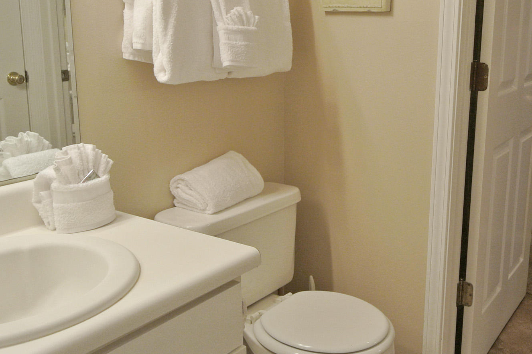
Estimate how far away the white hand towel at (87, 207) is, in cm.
127.5
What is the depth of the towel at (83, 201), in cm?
127.5
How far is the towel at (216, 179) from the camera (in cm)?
180.2
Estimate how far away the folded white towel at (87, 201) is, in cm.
127.5
